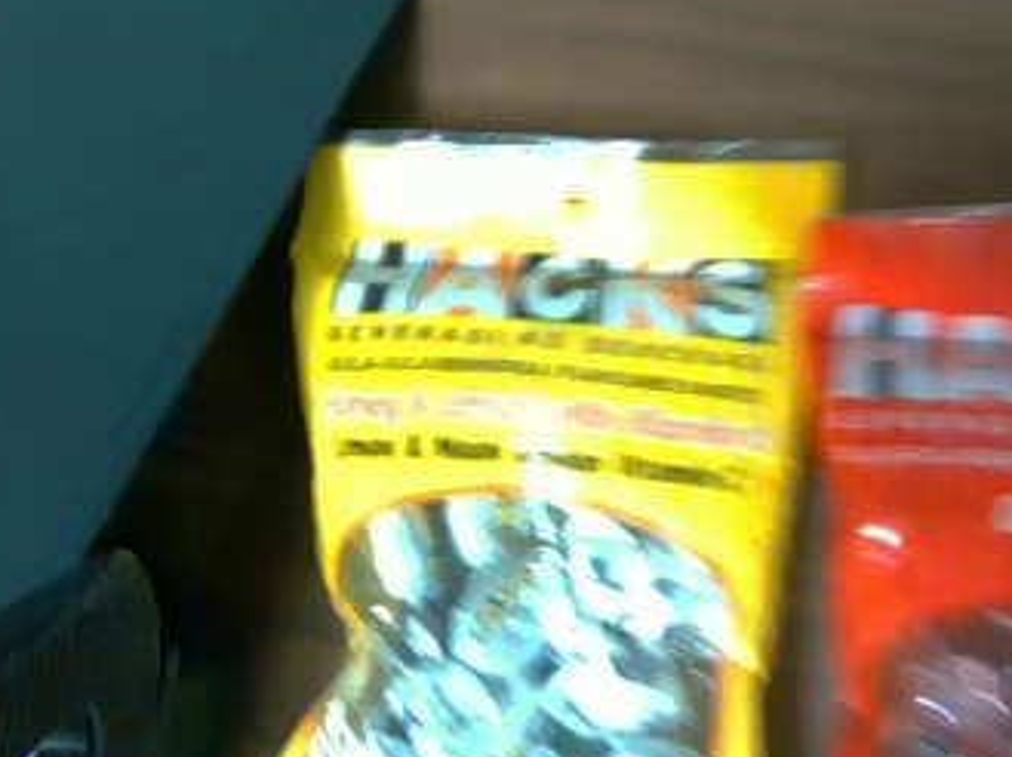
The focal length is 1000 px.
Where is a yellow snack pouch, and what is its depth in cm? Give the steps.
Location: (549, 330)
Edges: (315, 466), (787, 504)
Size in the image = √((787 - 315)² + (504 - 466)²) = 474 px
Real size ≈ 9.2 cm
Depth = focal length × real size / size in the image = 1000 × 9.2 / 474 = 19.4 cm
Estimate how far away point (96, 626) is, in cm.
8.6
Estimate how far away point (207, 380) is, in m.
0.24
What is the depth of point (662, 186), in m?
0.21
